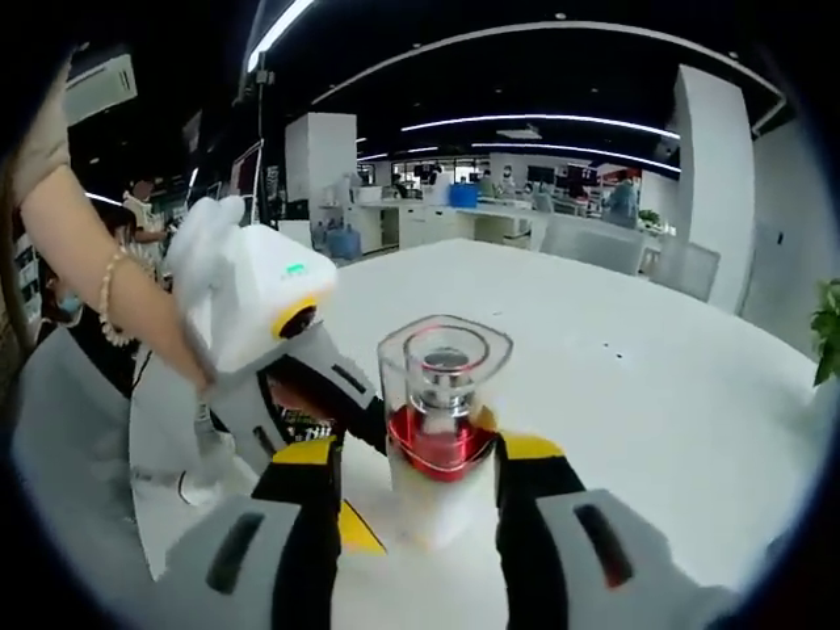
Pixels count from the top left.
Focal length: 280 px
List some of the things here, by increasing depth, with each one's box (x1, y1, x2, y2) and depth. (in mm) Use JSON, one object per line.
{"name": "gray office chair", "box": [541, 215, 644, 276], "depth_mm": 812}
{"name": "blue storage bin", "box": [449, 184, 479, 209], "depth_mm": 2684}
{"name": "white cabinet", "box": [399, 206, 474, 249], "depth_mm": 2836}
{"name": "gray office chair", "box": [533, 193, 554, 214], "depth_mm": 2963}
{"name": "blue water jug", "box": [345, 224, 362, 260], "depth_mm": 3493}
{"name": "blue water jug", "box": [312, 220, 327, 249], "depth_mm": 3932}
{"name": "white air conditioner", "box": [497, 125, 542, 140], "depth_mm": 4277}

